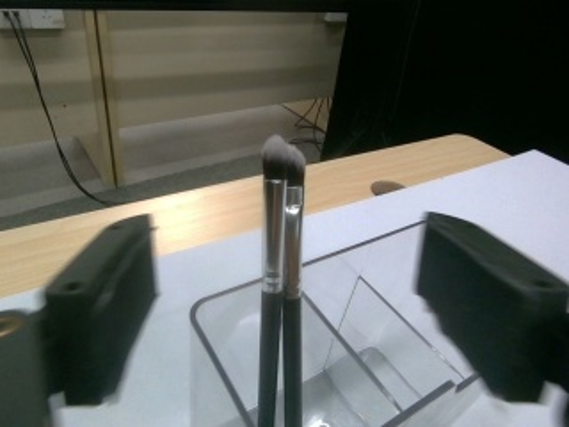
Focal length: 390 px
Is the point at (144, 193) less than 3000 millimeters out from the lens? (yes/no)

yes

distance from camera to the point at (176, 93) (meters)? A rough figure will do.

1.38 meters

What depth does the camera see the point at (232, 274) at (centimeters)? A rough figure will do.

27 centimeters

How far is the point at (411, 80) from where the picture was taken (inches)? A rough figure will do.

54 inches

